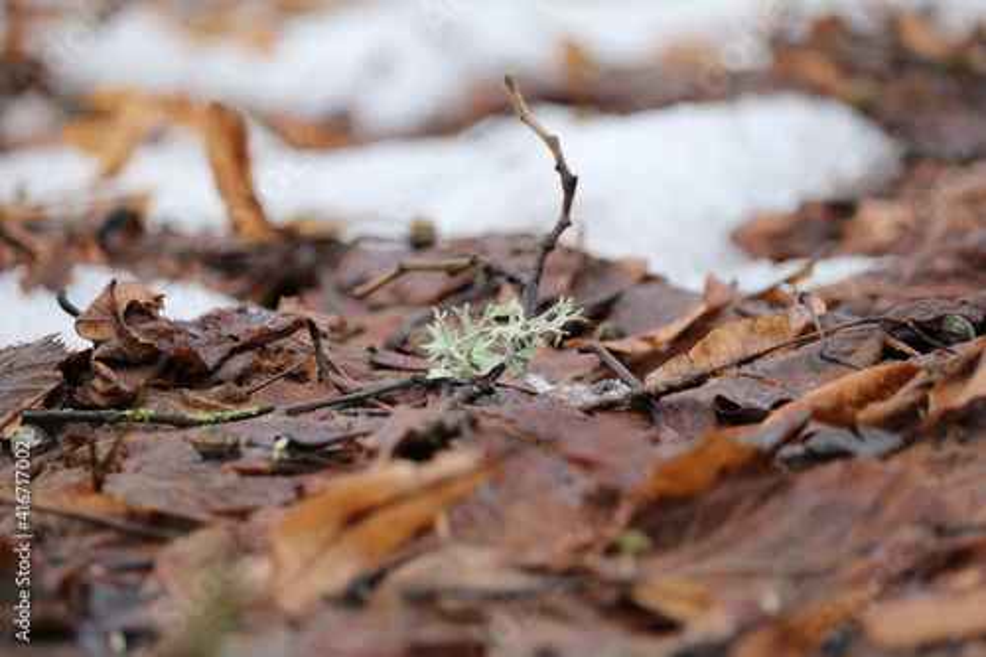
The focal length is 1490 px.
| depth of the small stick at (x=566, y=200) | 19.4 inches |
| the small stick at (x=566, y=200) actual length | 3.2 inches |
| object length the thin twig at (x=142, y=417) | 2.9 inches |
| camera depth of the thin twig at (x=142, y=417) | 17.3 inches |
